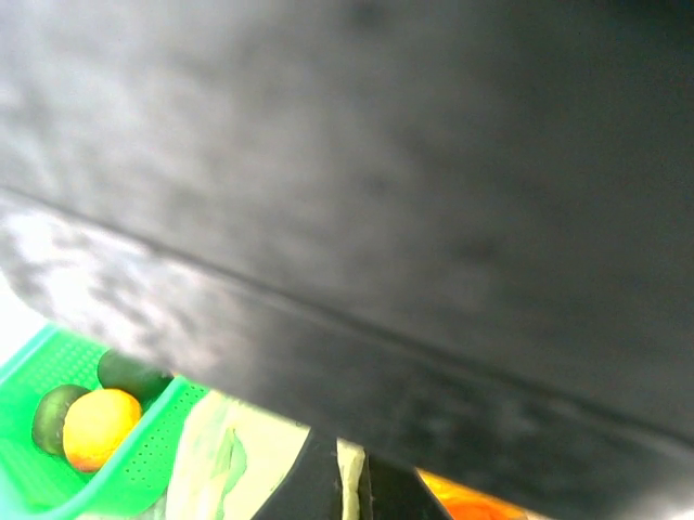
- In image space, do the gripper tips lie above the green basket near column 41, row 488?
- Yes
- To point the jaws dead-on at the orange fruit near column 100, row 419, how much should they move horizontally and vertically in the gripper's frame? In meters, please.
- Left by 0.238 meters, then down by 0.247 meters
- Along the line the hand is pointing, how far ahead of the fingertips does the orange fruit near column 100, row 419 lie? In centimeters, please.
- Roughly 21.7 centimeters
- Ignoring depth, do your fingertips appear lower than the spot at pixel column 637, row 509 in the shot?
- No
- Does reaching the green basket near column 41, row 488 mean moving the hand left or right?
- Left
